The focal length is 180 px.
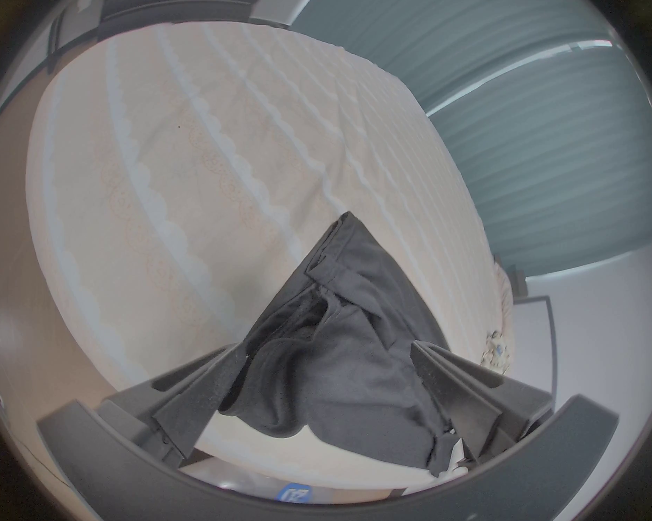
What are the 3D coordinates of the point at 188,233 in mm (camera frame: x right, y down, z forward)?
(-96, -18, 107)

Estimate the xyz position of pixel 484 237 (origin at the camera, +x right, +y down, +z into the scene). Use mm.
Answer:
(1030, -147, 939)

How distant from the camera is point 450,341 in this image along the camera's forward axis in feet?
1.030

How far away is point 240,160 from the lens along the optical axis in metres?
0.138

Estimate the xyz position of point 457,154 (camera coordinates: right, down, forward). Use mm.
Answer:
(1016, -816, 1078)

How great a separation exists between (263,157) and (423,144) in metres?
0.611

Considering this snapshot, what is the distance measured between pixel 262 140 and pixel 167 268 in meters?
0.145

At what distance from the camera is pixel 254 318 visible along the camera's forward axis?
0.124 m

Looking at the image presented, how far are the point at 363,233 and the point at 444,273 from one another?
27.6 cm

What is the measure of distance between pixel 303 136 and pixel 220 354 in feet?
0.734

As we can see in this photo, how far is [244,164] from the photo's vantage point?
0.458ft

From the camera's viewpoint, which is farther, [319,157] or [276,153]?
[319,157]

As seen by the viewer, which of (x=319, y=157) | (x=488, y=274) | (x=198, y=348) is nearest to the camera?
(x=198, y=348)

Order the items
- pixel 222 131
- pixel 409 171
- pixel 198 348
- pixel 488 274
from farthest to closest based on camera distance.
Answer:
pixel 488 274
pixel 409 171
pixel 222 131
pixel 198 348

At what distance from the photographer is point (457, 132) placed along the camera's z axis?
973 mm

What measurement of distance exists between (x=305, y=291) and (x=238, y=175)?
0.369 feet

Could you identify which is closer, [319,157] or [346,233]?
[346,233]

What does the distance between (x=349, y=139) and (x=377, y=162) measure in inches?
2.49

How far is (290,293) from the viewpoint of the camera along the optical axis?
0.466ft

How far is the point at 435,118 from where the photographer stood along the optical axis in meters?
0.998

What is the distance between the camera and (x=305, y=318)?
0.137 metres

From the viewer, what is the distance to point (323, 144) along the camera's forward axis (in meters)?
0.203

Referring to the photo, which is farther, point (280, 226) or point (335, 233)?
point (335, 233)
